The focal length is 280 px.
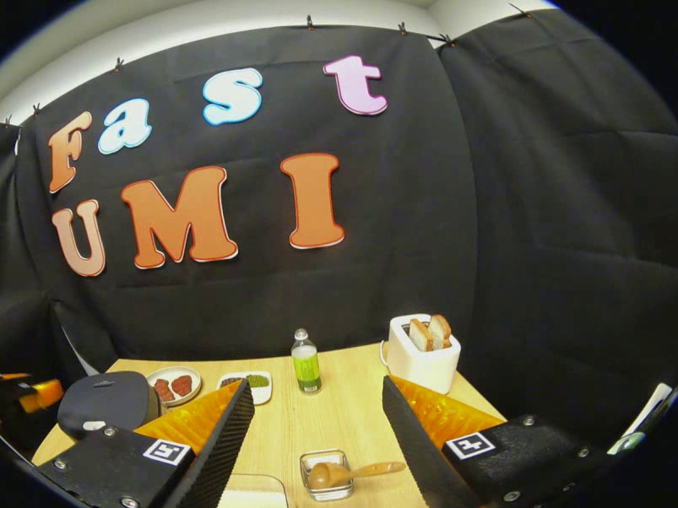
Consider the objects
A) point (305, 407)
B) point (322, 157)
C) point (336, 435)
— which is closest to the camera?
point (336, 435)

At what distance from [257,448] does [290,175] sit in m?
0.82

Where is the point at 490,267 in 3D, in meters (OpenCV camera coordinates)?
(0.546, 0.048, 0.859)

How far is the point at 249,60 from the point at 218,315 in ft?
3.30

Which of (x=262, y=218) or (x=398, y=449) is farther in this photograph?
(x=262, y=218)

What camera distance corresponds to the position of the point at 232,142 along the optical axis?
70.9 centimetres

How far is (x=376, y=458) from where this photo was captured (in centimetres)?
37.7

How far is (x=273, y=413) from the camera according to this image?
1.811 ft

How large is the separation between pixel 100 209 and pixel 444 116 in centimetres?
129.1

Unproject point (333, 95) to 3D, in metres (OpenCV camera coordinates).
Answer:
(0.000, -0.580, 0.736)

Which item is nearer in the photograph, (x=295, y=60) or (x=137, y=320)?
(x=295, y=60)

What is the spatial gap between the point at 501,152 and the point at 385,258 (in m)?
0.59

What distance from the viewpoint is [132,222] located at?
696mm

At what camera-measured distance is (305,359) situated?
604mm

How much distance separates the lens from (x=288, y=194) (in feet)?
2.56

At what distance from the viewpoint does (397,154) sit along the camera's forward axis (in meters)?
0.81

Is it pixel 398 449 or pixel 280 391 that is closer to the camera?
pixel 398 449

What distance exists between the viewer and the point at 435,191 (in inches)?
33.60

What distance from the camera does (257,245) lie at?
31.15 inches

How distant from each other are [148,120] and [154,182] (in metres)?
0.27

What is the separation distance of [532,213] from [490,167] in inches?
9.52

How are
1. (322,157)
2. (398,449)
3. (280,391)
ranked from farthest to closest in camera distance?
(322,157)
(280,391)
(398,449)

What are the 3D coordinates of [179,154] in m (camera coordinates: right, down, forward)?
(-0.485, -0.359, 0.684)
